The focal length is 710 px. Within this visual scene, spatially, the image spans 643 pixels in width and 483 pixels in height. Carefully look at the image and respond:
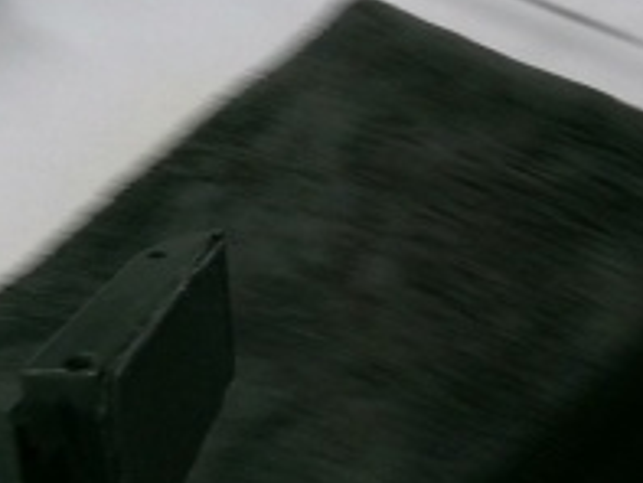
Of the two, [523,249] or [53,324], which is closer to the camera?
[523,249]

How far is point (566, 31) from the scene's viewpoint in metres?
0.21

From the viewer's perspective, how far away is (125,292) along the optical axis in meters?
0.08

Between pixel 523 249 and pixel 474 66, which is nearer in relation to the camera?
pixel 523 249

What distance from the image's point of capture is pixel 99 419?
67 millimetres

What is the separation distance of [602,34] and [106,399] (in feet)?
0.62

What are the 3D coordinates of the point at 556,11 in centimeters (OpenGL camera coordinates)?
(7.5, 7.3, -21.6)

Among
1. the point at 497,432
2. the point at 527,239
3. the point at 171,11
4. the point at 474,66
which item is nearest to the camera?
the point at 497,432

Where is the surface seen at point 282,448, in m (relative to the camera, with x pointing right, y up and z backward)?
(-0.007, -0.042, -0.148)

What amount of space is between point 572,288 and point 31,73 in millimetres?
222

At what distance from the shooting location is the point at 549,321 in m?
0.14

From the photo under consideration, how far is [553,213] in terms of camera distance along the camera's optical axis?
15.7cm

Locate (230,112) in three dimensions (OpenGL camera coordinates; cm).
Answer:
(-2.5, 3.7, -20.8)

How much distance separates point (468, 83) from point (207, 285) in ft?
0.38

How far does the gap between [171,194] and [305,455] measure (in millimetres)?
87

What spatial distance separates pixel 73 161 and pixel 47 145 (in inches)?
0.65

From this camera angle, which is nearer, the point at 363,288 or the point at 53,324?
the point at 363,288

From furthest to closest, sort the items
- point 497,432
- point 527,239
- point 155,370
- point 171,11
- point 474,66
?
1. point 171,11
2. point 474,66
3. point 527,239
4. point 497,432
5. point 155,370

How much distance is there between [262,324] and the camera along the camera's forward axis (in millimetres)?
167

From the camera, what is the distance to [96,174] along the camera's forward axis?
236mm

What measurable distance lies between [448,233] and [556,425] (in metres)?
0.05

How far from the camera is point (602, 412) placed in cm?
13.5

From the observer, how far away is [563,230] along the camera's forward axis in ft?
0.51
